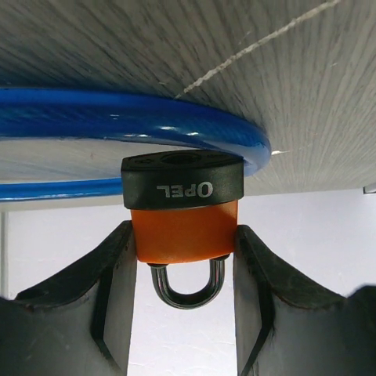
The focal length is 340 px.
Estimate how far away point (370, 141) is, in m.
0.164
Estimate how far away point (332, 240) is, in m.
0.550
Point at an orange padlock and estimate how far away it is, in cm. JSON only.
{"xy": [184, 230], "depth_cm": 12.4}
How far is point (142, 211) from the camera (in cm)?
12.7
